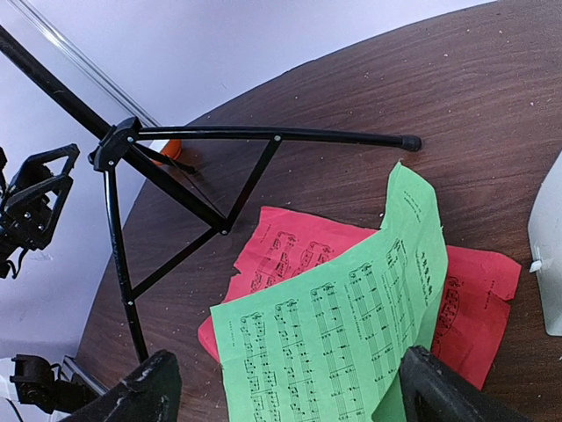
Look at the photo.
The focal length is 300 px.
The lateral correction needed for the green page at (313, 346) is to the right.
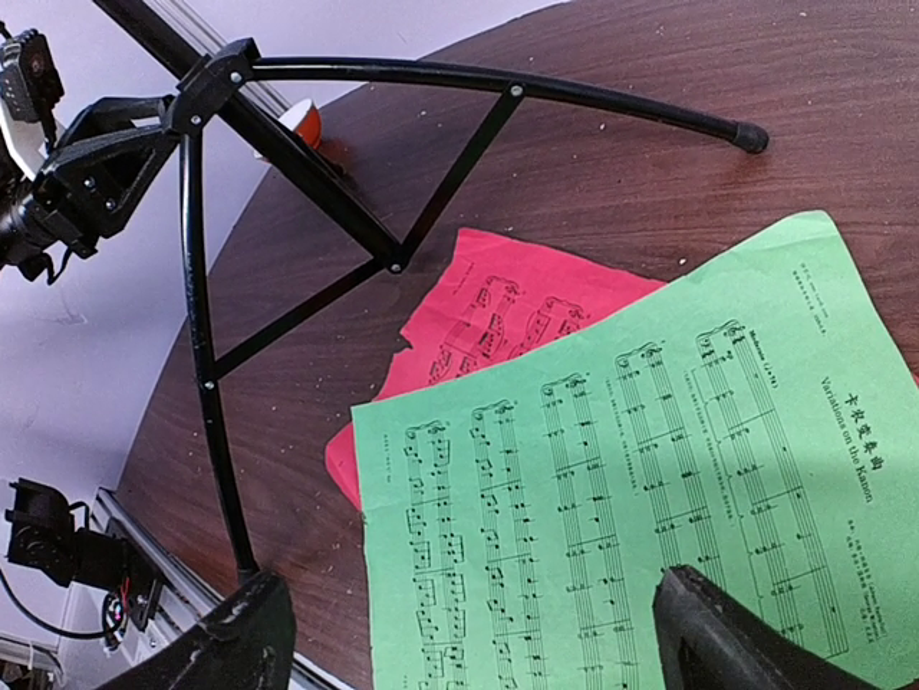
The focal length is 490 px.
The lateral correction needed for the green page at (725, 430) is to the right.
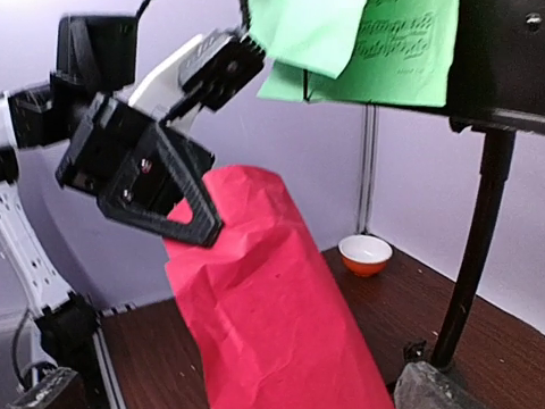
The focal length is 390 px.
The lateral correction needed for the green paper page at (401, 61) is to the right.
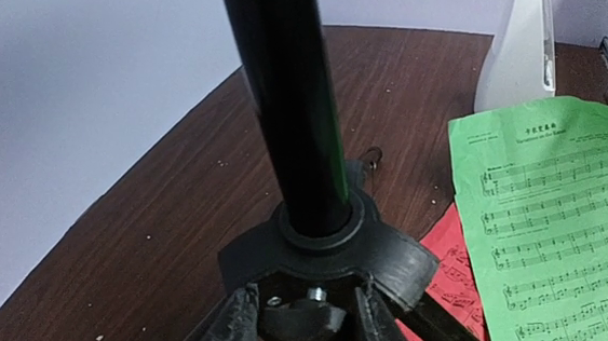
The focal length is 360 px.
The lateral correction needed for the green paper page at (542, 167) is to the right.
